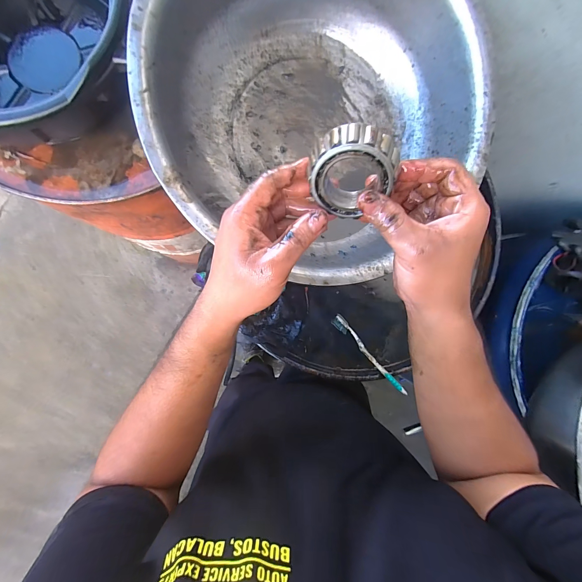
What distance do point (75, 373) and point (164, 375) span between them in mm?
1392

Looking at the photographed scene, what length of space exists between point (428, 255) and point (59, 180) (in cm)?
60.3

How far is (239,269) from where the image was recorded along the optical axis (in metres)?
0.222

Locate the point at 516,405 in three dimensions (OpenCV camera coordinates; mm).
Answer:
(437, 221, 553)

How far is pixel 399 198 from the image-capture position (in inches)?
10.02

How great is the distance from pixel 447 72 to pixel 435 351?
18.75 inches

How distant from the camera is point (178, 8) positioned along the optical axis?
0.389 meters

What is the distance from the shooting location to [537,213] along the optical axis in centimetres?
75.5

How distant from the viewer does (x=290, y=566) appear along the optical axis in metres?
0.184

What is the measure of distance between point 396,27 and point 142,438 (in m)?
0.705

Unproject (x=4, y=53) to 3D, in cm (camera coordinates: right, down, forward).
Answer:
(-50.8, -42.2, 50.6)

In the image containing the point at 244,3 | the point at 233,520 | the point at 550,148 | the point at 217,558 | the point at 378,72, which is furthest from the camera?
the point at 550,148

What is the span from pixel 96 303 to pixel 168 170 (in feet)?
4.089

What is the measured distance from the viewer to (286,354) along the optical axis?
50.3cm

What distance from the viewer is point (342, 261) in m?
0.465

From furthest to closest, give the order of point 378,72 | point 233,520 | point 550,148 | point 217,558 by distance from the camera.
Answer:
point 550,148, point 378,72, point 233,520, point 217,558

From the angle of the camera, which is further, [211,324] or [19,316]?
[19,316]

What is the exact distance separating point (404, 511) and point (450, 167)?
0.264 meters

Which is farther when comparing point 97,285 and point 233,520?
point 97,285

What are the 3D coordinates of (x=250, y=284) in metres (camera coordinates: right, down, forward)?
(-0.032, -0.005, 0.226)

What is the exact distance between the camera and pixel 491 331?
1.948 ft

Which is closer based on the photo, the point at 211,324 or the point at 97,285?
the point at 211,324

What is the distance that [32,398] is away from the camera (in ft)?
4.184
